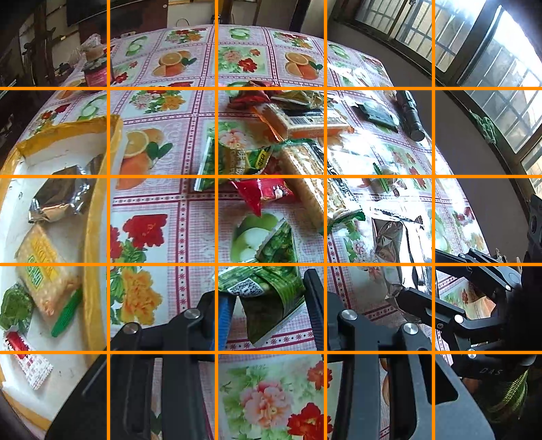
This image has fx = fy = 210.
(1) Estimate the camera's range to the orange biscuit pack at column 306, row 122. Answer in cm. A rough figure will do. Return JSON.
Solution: {"value_cm": 22}
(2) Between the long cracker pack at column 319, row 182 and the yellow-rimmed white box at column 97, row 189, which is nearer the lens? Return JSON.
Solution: {"value": "yellow-rimmed white box"}
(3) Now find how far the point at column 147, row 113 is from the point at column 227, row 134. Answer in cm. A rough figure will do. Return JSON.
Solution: {"value_cm": 12}
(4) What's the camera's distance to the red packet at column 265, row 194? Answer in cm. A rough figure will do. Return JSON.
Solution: {"value_cm": 16}
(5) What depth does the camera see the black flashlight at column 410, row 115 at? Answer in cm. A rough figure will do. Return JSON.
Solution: {"value_cm": 33}
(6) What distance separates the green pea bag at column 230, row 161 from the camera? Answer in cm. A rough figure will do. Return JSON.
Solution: {"value_cm": 16}
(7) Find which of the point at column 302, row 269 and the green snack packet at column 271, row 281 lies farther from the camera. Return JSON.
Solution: {"value": "point at column 302, row 269"}
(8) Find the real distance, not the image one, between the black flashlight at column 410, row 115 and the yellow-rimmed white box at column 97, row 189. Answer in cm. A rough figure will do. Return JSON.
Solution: {"value_cm": 51}
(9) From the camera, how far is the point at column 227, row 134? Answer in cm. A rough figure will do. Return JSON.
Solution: {"value_cm": 21}
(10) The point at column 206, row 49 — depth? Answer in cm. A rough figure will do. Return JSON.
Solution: {"value_cm": 29}
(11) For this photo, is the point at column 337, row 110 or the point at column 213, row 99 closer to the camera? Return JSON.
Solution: {"value": "point at column 213, row 99"}
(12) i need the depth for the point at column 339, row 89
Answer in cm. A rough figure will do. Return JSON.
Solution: {"value_cm": 33}
